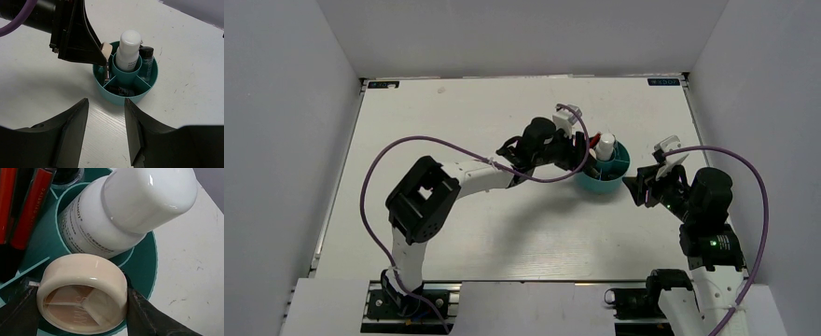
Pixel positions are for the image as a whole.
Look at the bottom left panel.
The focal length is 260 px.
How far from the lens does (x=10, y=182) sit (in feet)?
0.55

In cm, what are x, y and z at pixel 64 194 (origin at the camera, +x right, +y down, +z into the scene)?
(-3.0, -3.7, 16.2)

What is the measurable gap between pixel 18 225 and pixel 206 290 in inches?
12.58

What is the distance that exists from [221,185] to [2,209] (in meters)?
0.46

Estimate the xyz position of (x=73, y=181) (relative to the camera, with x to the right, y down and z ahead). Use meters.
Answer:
(-0.029, -0.052, 0.189)

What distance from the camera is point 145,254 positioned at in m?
0.23

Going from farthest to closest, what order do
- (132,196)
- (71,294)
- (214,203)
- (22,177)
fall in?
(214,203) > (22,177) > (71,294) > (132,196)

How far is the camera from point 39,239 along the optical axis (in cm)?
17.2

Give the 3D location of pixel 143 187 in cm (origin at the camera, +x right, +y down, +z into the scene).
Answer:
(1.3, -2.6, 10.8)

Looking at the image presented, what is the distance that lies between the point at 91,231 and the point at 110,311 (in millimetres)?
44

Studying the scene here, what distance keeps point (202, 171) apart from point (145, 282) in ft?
1.22

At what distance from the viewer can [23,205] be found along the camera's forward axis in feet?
0.58

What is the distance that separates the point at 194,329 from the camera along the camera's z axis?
1.195 ft

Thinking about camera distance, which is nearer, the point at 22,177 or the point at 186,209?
the point at 186,209

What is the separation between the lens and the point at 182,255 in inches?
15.53

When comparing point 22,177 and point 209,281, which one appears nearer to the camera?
point 22,177

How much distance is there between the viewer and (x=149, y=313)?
102mm

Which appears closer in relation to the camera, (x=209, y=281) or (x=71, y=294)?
(x=71, y=294)

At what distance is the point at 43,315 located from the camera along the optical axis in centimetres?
13.8

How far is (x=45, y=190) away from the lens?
0.17 metres

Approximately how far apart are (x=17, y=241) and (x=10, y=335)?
0.342 feet

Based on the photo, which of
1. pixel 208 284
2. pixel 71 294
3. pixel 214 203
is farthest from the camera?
pixel 214 203

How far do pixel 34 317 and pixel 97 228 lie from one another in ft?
0.19
